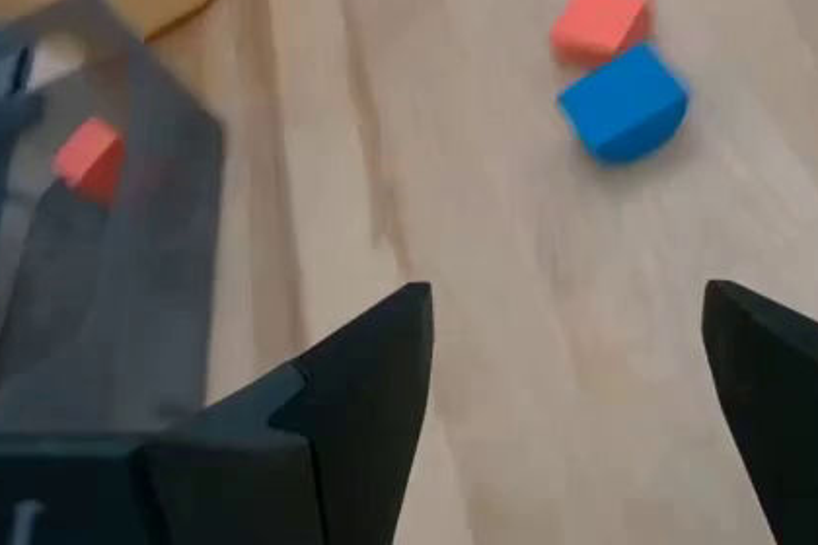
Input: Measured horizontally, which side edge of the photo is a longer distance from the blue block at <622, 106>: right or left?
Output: left
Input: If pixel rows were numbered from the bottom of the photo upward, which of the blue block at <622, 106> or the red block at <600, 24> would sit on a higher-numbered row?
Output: the red block
